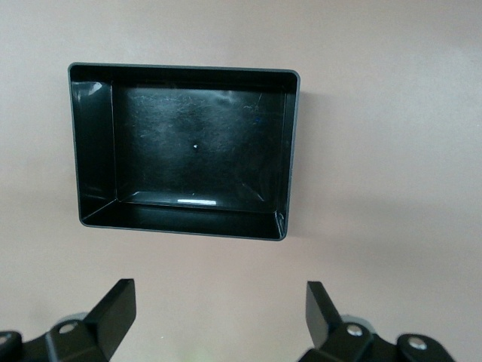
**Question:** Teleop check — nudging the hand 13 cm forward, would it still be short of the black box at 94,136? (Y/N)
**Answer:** Y

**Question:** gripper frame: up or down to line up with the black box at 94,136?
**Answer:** up

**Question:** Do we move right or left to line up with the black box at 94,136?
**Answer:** left

